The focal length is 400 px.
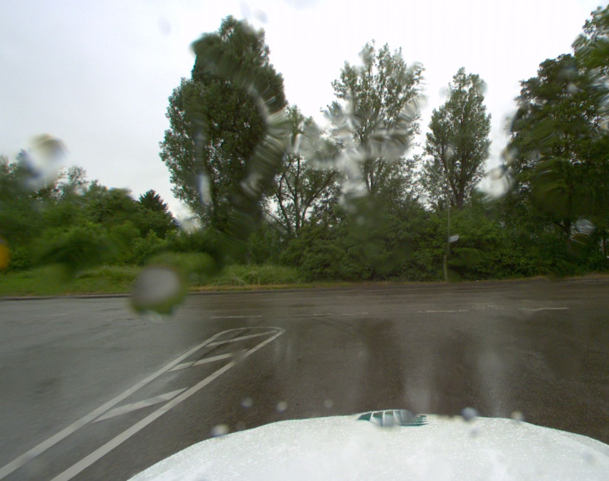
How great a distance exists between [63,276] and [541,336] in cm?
2969

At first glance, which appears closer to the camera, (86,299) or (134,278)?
(86,299)

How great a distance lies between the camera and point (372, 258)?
2337 cm

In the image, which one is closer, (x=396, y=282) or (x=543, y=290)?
(x=543, y=290)

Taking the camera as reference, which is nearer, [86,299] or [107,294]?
[86,299]

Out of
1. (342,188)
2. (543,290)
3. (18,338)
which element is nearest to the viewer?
(18,338)

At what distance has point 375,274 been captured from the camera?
23.8 meters

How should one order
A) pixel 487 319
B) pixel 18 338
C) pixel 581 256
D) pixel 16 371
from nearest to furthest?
pixel 16 371
pixel 487 319
pixel 18 338
pixel 581 256

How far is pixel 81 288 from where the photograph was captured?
26496 mm

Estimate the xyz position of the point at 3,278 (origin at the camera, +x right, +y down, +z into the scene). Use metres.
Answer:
(-19.90, 2.67, 32.24)

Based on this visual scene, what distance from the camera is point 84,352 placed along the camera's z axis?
26.3ft

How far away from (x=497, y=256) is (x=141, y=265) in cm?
2619

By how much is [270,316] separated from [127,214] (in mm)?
55128

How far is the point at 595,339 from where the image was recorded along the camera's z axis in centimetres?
634

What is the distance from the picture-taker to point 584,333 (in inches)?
273

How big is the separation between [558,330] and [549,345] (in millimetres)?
1418

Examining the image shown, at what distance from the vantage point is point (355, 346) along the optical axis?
705 cm

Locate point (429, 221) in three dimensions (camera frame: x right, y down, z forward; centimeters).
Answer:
(839, -123, 2561)

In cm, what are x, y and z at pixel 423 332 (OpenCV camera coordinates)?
(248, 188, 786)

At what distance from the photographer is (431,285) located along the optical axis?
2110 cm

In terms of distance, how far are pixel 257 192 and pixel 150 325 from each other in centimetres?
2750

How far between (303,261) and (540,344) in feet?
66.1

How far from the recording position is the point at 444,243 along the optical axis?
925 inches
